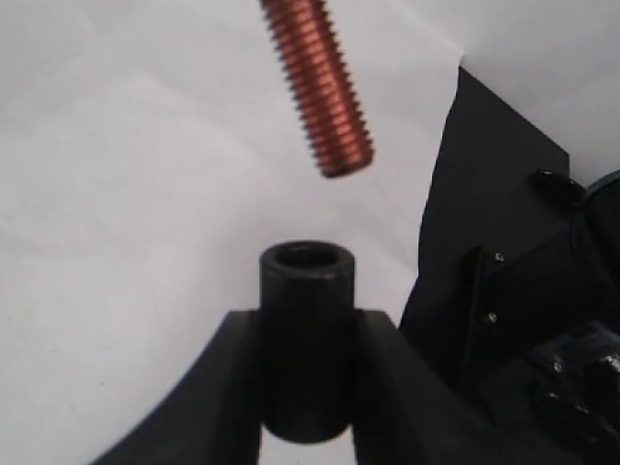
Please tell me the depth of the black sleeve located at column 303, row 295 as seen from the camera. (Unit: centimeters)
The depth is 10.6 centimetres.
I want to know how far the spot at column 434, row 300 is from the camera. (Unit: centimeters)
48.4 centimetres, roughly.
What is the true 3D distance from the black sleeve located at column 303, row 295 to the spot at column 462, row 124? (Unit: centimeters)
Best guess: 57.8 centimetres.
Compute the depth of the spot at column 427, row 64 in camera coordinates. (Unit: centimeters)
Around 67.0 centimetres.
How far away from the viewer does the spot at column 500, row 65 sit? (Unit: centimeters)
Approximately 69.7 centimetres.
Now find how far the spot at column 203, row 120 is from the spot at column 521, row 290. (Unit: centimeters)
Around 26.4 centimetres.
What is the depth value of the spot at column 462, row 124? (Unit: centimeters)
Its depth is about 64.7 centimetres.
